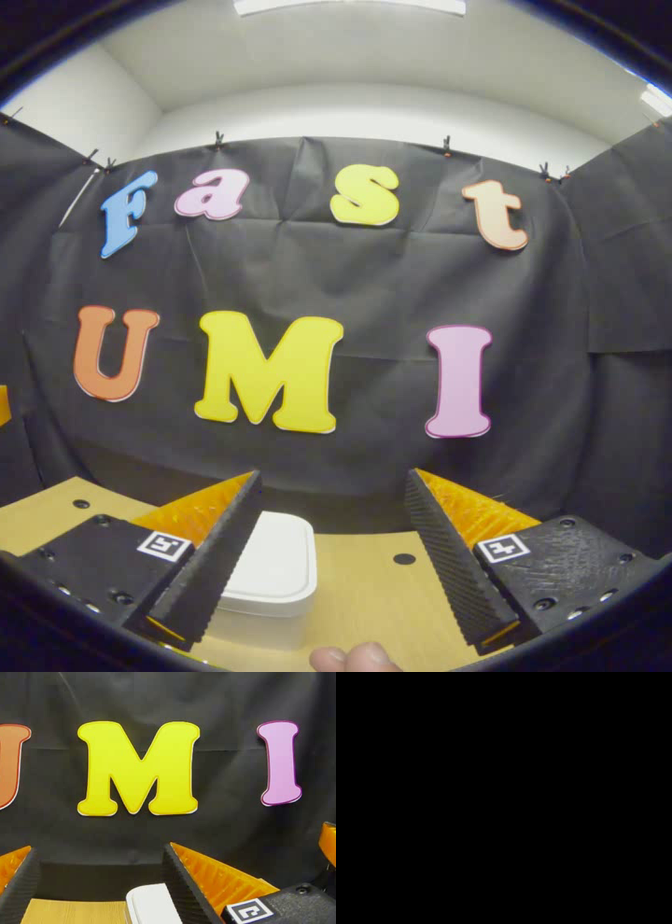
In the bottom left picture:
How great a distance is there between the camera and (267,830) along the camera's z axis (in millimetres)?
821

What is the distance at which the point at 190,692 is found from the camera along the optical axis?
72.2 cm

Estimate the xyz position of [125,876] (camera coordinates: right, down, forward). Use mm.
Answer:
(-116, 282, 766)

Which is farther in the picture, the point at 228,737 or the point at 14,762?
the point at 228,737

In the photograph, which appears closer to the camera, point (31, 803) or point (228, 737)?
point (31, 803)

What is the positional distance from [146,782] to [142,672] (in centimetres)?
36.6

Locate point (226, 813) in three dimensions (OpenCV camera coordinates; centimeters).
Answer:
(18.7, 5.9, 81.4)

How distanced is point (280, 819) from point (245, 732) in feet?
1.122

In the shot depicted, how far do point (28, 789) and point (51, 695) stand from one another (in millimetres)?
312

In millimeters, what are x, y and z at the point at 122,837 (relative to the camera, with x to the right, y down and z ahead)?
(-126, 131, 737)

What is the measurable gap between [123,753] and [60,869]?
17.02 inches

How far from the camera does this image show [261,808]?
812 mm

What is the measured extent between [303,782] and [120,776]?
0.592m

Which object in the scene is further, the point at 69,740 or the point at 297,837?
the point at 297,837

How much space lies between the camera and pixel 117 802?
717mm

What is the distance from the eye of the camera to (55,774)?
25.60 inches

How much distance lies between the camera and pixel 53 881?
0.698 m

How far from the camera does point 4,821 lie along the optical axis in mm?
628

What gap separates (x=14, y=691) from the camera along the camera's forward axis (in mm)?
567

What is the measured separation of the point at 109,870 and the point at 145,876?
118 millimetres

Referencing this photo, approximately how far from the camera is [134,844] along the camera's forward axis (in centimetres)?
75.2
